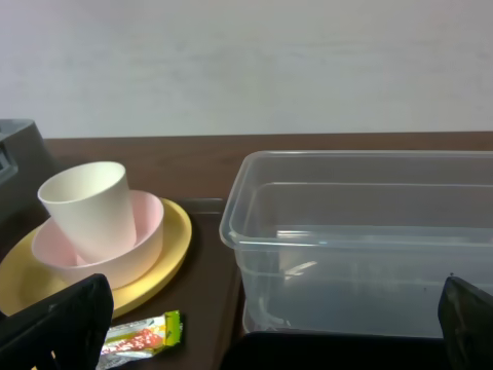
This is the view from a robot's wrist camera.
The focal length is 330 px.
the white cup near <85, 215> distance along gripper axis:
0.181 m
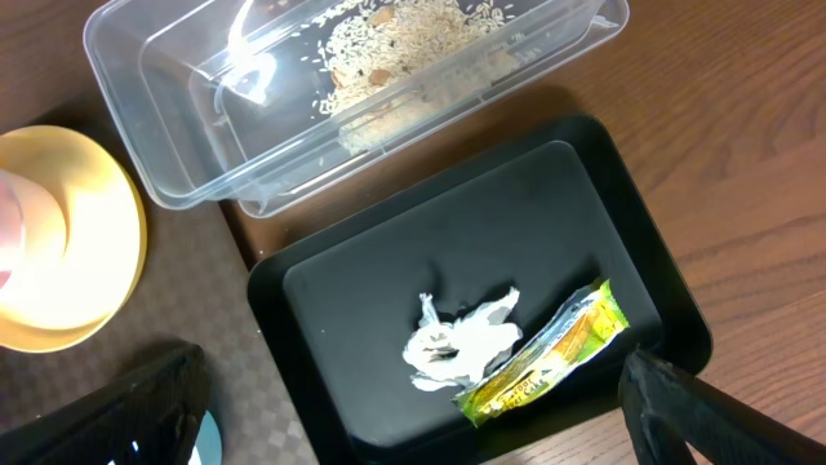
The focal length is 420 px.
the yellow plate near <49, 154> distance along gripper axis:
0.270 m
